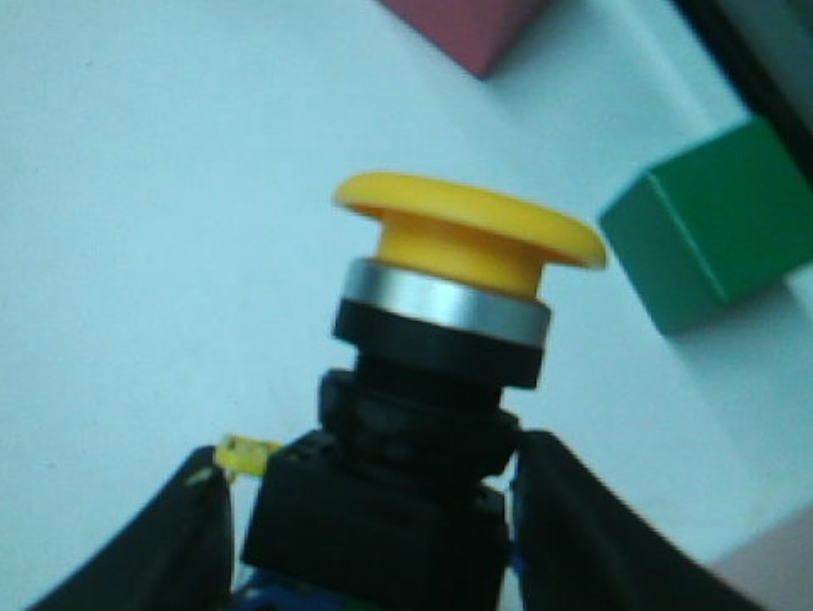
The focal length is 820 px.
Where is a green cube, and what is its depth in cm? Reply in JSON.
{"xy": [722, 216], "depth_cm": 25.3}
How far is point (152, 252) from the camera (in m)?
0.291
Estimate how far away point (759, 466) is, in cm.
28.5
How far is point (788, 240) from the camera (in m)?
0.252
